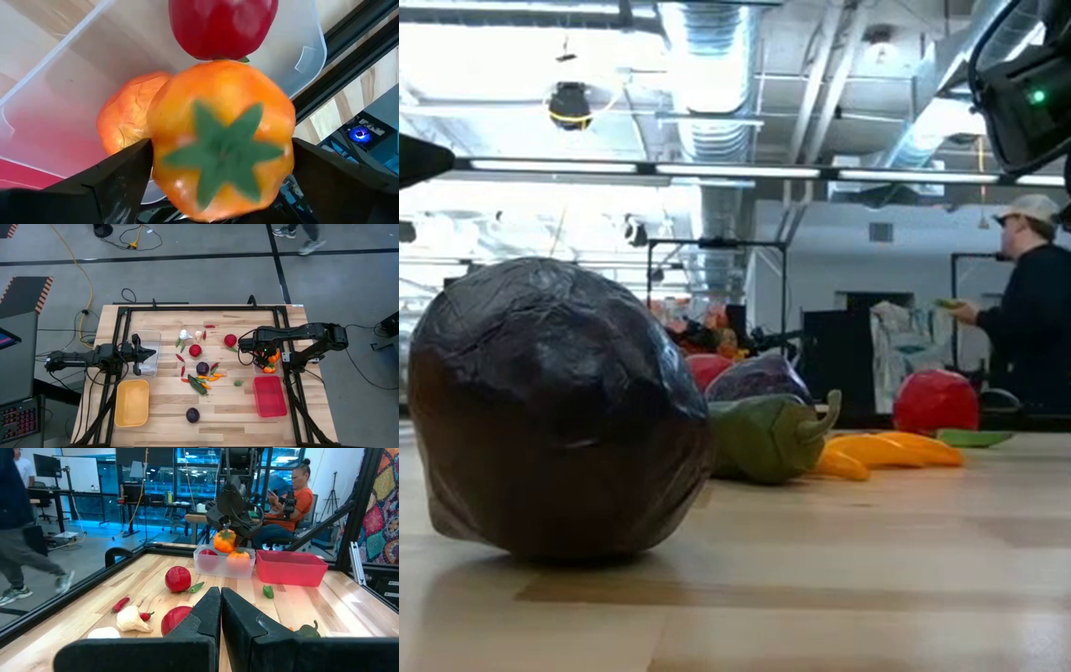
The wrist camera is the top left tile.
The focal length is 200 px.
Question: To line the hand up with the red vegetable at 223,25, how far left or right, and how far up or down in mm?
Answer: Right: 1 mm; up: 62 mm.

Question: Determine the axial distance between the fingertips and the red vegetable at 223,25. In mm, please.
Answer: 21 mm.

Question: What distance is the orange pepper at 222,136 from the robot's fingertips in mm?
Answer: 29 mm.

